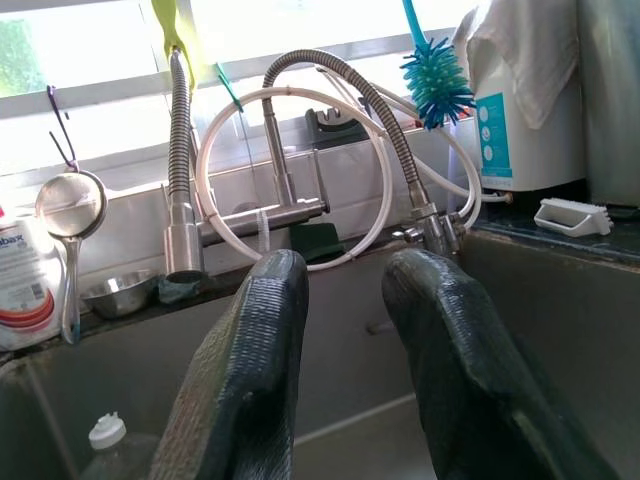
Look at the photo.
The actual distance between the faucet at column 290, row 200 and point column 433, row 247 is close to 7.3in.
Comparing point column 433, row 247 and point column 349, row 433, the smaller distance from the camera belongs to point column 433, row 247.
Seen from the camera, point column 368, row 211 lies further off than point column 184, row 273 by about 11.9in.
Measured from the camera, the faucet at column 290, row 200 is 19.3in away.
The z-distance from the camera to point column 262, row 160 is 20.2in.
In this image, the depth of point column 449, row 332 is roughly 2.6in.
The range from the camera to point column 569, row 267 is 14.1in.
